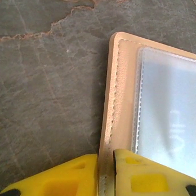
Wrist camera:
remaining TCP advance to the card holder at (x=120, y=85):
21 mm
